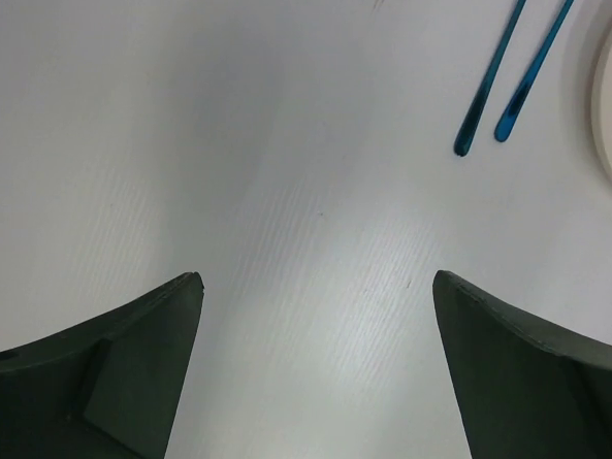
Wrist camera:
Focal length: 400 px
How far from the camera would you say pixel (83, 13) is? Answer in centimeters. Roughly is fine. 24
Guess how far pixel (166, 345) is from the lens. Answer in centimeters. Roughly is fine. 12
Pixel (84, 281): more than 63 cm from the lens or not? no
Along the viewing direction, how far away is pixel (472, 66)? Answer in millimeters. 275
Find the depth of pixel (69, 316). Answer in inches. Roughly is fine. 11
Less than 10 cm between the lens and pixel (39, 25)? no
